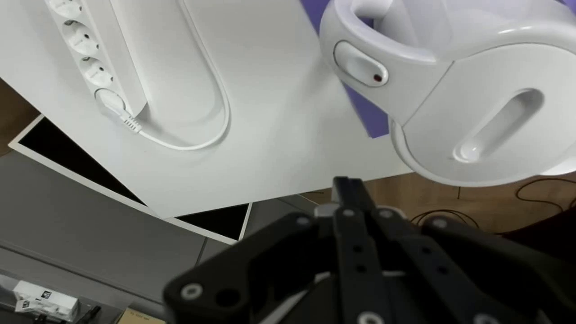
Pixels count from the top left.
Distance from camera to the oval switch near x=357, y=62: does it exceed 20 in? (Y/N)
Answer:
N
Distance from camera to the spot at pixel x=291, y=164: does it exceed 10 in? (Y/N)
Answer:
Y
Distance from camera to the spot at pixel x=87, y=129: does it exceed 51 in? (Y/N)
Answer:
N
Distance from camera to the loop handle near x=331, y=34: does it exceed 10 in? (Y/N)
Answer:
N
Distance from camera to the spot at pixel x=227, y=278: does it exceed 2 in? (Y/N)
Answer:
Y
Distance from camera to the spot at pixel x=226, y=83: does it exceed 30 in? (Y/N)
Answer:
N
